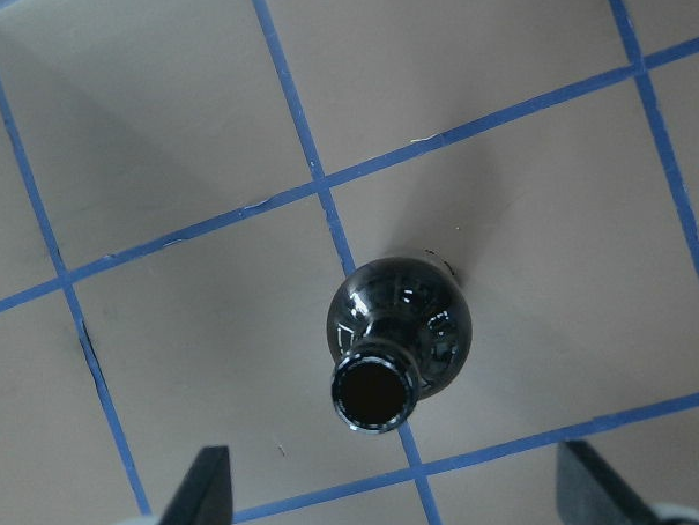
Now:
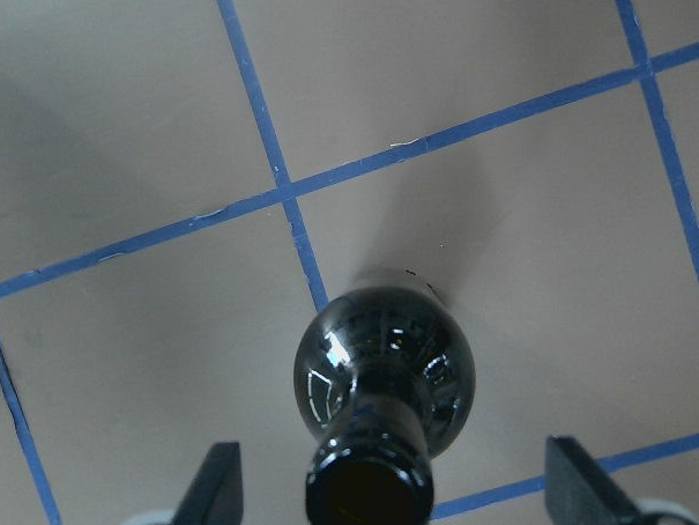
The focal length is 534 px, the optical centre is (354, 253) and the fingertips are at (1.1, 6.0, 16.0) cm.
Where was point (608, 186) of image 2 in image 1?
[607, 173]
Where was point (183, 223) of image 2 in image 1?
[233, 213]
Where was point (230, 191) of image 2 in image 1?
[273, 184]
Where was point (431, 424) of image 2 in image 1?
[430, 362]
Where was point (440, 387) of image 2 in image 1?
[442, 338]
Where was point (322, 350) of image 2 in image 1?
[348, 308]
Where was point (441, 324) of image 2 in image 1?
[445, 288]
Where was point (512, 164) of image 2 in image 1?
[519, 155]
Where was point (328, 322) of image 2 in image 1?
[353, 285]
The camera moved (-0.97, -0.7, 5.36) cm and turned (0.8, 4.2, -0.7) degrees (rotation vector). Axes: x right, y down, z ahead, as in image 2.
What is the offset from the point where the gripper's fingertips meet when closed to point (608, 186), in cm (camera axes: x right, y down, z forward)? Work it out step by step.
In image 1: (607, 173)
Lens distortion: small
Without the rotation = (607, 173) rotated by (-0.8, -4.2, 0.7) degrees = (561, 186)
Shift in x = 561 - 608 = -47 px
Pixels from centre = 561 - 354 = 207 px
Depth = (focal length * move right - pixels from centre * move ahead) / shift = (534 * (-0.97) - 207 * 5.36) / (-47) = (-517.98 - 1109.52) / (-47) = -1627.5 / (-47) = 34.6 cm
Right of the camera = (x - centre x) * depth / focal length = (608 - 354) * 34.6 / 534 = 16.5 cm
Down from the camera = (y - centre y) * depth / focal length = (186 - 253) * 34.6 / 534 = -4.3 cm
Offset = (right, down, depth) - fingertips = (16.5, -4.3, 34.6) - (1.1, 6.0, 16.0) = (15.4, -10.3, 18.6) cm
Between the fingers? no
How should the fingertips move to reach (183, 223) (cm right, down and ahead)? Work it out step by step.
In image 1: (233, 213)
Lens distortion: small
Without the rotation = (233, 213) rotated by (-0.8, -4.2, 0.7) degrees = (192, 218)
Shift in x = 192 - 183 = 9 px, too small to triangulate
Depth: about 36.9 cm
Right of the camera = (x - centre x) * depth / focal length = (183 - 354) * 36.9 / 534 = -11.8 cm
Down from the camera = (y - centre y) * depth / focal length = (223 - 253) * 36.9 / 534 = -2.1 cm
Offset = (right, down, depth) - fingertips = (-11.8, -2.1, 36.9) - (1.1, 6.0, 16.0) = (-12.9, -8.1, 20.9) cm
Between the fingers? no
